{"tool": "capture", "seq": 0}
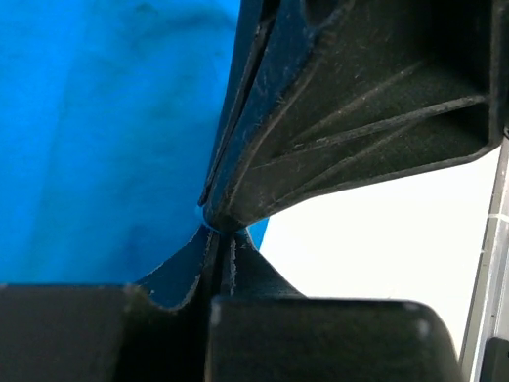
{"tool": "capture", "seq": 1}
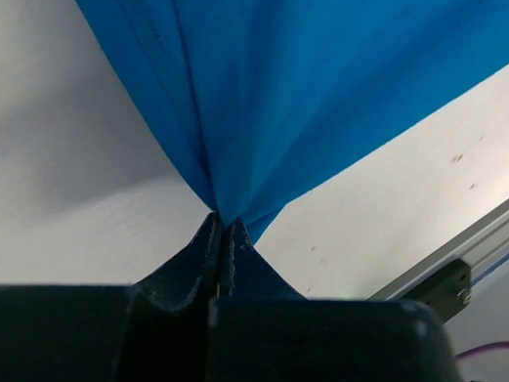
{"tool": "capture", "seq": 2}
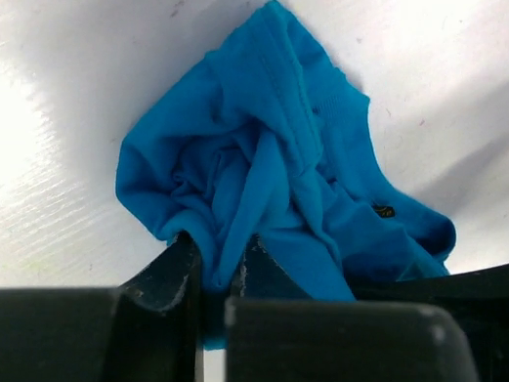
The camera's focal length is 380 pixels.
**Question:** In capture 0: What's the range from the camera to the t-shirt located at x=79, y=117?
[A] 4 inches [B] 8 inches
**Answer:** B

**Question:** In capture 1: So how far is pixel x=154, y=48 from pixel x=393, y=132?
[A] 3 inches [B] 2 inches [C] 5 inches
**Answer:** C

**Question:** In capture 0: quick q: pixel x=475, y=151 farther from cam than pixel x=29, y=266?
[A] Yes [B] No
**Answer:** B

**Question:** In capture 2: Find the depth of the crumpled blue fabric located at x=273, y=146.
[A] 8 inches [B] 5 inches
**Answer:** B

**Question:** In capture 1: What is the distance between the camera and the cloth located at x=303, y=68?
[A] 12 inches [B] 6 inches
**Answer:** B

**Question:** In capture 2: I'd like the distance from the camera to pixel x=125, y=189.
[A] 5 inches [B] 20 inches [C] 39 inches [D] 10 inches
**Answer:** A

